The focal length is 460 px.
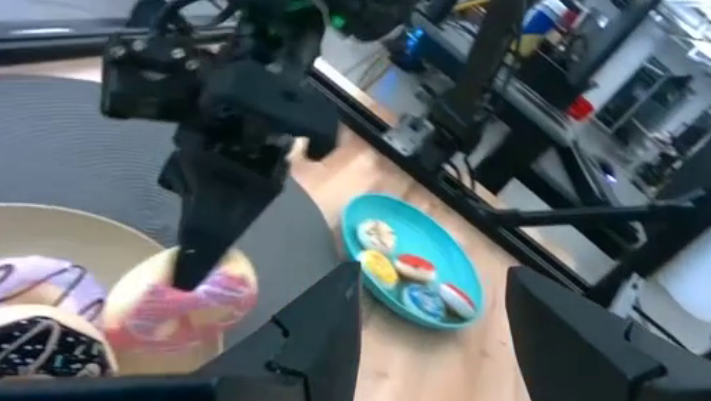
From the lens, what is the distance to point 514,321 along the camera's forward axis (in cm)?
9.9

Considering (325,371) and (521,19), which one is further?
(521,19)

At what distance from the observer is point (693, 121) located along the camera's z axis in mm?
3218

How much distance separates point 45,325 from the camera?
23.9cm

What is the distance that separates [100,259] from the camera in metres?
0.351

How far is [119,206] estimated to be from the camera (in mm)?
395

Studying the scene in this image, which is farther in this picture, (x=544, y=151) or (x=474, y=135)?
(x=544, y=151)

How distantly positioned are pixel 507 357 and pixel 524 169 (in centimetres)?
56.4

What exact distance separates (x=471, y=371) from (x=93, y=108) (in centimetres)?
45.9

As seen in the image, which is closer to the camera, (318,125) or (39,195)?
(318,125)

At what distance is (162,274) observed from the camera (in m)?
0.264

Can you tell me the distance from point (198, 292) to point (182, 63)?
0.128m

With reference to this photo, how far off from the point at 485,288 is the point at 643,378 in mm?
592

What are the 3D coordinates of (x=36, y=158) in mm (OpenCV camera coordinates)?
(-249, -33, 387)

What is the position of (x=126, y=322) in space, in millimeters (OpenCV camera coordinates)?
(-123, 67, 262)

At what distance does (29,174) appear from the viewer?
0.373 m

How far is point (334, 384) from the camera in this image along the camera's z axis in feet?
0.249

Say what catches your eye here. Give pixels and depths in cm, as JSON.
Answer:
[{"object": "chocolate donut", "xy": [9, 350], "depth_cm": 23.0}]
